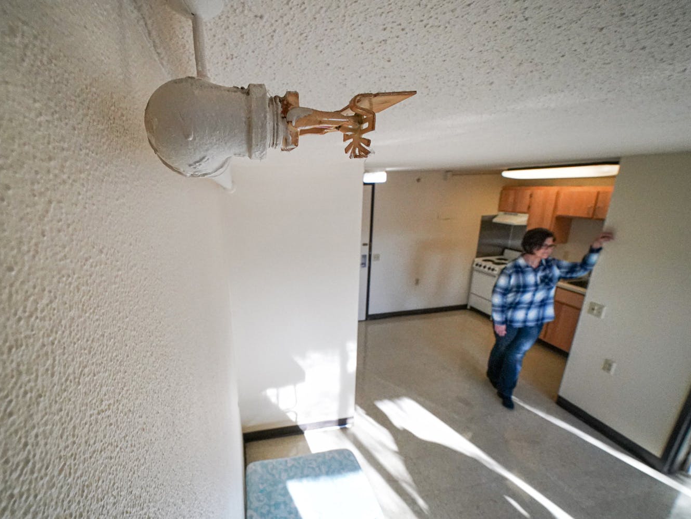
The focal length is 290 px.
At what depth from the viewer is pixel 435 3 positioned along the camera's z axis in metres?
0.33

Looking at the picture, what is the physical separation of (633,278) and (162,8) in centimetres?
291

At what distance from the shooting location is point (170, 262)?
45 cm

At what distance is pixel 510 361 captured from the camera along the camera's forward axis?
258 cm

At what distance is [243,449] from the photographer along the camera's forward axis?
6.95 feet

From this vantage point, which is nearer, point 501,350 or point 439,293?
point 501,350

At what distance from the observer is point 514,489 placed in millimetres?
1896

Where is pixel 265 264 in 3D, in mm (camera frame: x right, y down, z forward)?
(-536, 32, 1975)

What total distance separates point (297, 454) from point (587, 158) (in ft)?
10.6

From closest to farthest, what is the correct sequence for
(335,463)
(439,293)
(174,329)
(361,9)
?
1. (361,9)
2. (174,329)
3. (335,463)
4. (439,293)

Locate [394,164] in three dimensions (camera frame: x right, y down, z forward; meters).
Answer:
(0.40, -0.78, 2.40)

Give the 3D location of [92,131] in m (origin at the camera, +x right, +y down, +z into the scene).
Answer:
(-0.20, -0.10, 0.24)

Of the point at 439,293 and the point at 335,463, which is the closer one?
the point at 335,463

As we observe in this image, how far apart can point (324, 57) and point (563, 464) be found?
2.86m

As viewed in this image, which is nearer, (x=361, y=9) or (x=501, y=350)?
(x=361, y=9)

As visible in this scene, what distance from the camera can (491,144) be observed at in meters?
1.38

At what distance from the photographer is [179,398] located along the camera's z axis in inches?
17.6

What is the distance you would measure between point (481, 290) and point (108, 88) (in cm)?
482

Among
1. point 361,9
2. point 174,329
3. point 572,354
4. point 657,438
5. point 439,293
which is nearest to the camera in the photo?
point 361,9

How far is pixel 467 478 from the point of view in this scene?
1972 millimetres

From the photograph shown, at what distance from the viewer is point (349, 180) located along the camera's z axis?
6.36ft

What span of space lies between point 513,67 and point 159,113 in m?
0.55

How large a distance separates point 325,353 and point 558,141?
75.4 inches
